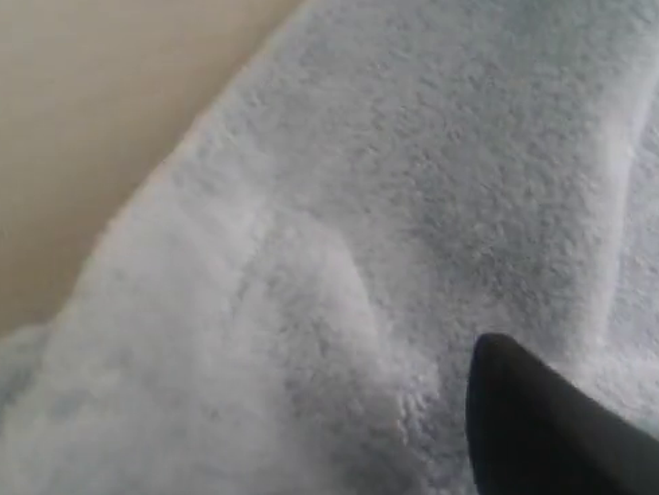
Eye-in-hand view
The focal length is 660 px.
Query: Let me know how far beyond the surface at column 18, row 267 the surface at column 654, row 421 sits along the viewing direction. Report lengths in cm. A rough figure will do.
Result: 8 centimeters
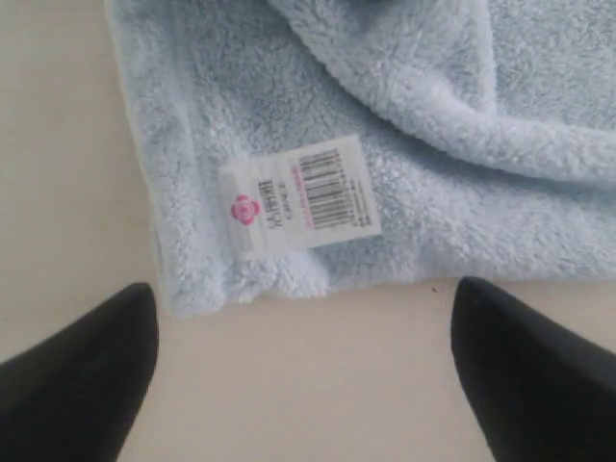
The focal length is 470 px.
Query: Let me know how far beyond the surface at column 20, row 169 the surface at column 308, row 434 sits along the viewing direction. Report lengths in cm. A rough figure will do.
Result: 5 centimeters
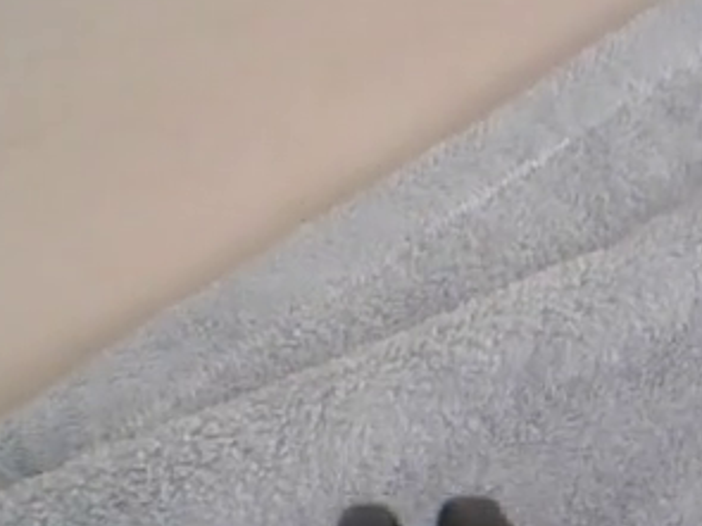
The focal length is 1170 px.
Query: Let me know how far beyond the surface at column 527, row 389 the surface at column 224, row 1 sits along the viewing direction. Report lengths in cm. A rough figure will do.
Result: 6 centimeters
